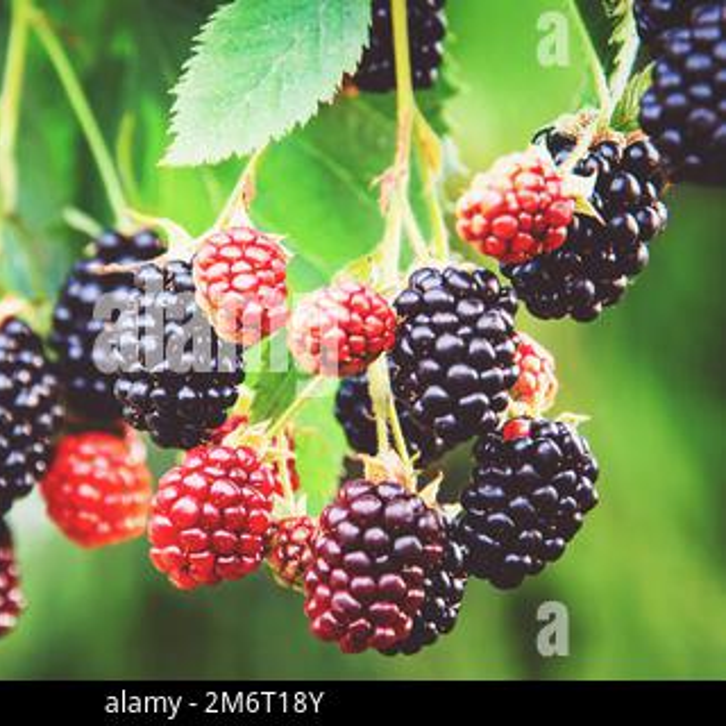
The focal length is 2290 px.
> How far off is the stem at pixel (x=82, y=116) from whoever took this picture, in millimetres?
328
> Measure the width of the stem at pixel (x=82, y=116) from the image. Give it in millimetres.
2
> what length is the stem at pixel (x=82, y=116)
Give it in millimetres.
34
